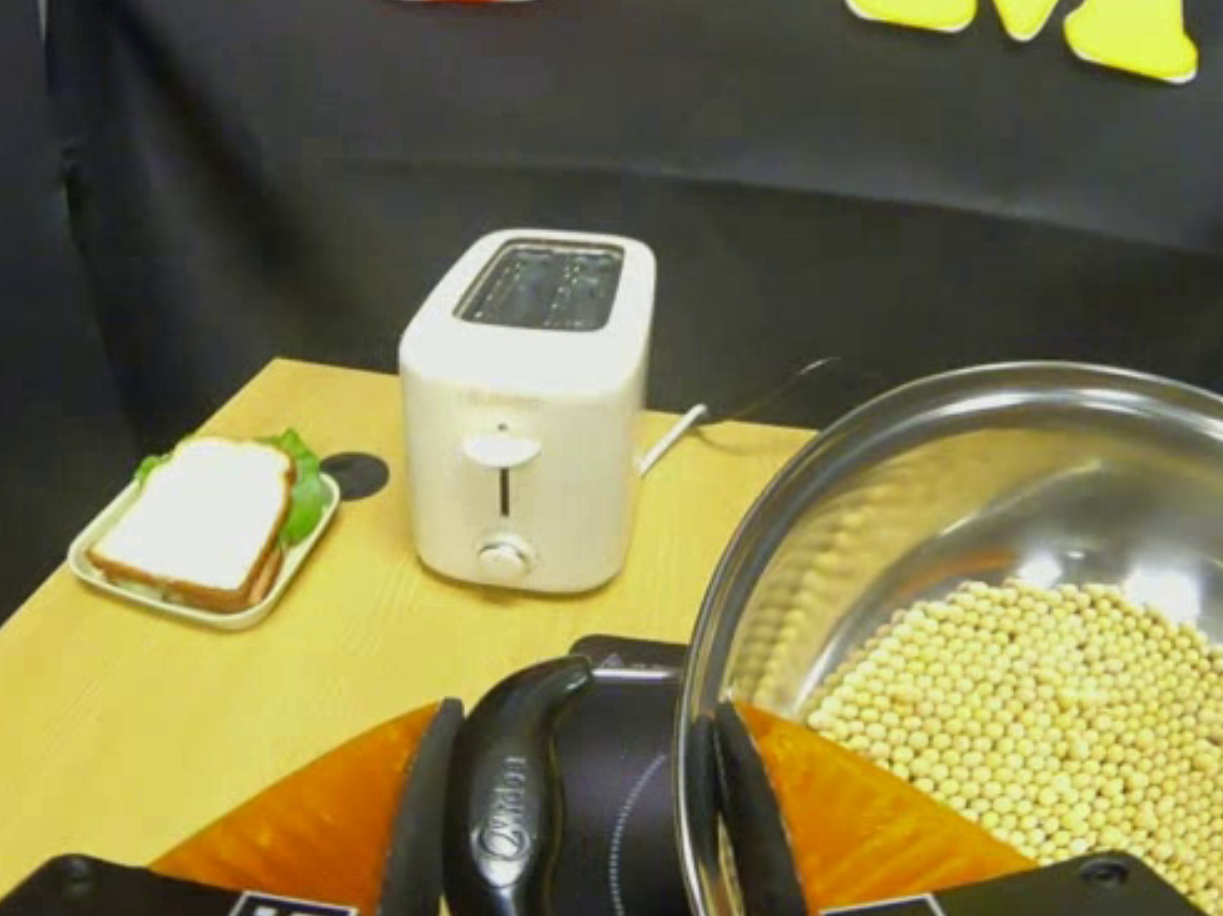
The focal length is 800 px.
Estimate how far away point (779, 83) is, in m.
0.583
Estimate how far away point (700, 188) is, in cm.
62.0
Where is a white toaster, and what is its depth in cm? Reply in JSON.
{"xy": [527, 335], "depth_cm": 37.6}
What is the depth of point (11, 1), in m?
0.473
